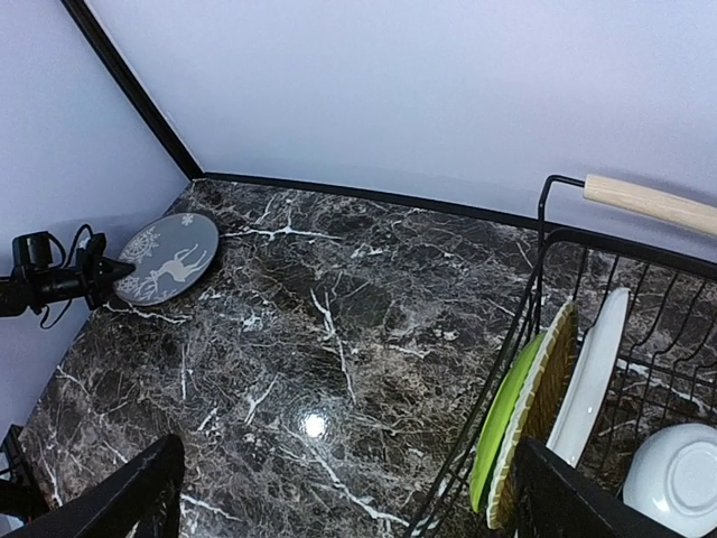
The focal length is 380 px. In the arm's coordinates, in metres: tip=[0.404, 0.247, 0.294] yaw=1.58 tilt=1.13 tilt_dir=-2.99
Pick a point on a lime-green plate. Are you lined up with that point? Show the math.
Lime-green plate: pixel (501, 408)
Going straight down, the gripper lands at: (442, 503)
Gap right in the image ~ 0.053 m
Gap up in the image ~ 0.046 m
Image right, in the arm's axes = (cos(yaw), sin(yaw)) = (cos(1.58), sin(1.58)) = (-0.009, 1.000)
Image up, in the arm's axes = (-sin(yaw), cos(yaw)) = (-1.000, -0.009)
Move = gap right * image right + gap up * image up = 0.053 * (-0.009, 1.000) + 0.046 * (-1.000, -0.009) = (-0.046, 0.053) m
Target = tip + move = (0.404, 0.247) + (-0.046, 0.053) = (0.358, 0.300) m
Distance to move = sqrt((-0.046)**2 + 0.053**2) = 0.070 m
Lined up (within 0.02 m)? 0.070 >= 0.02, so no
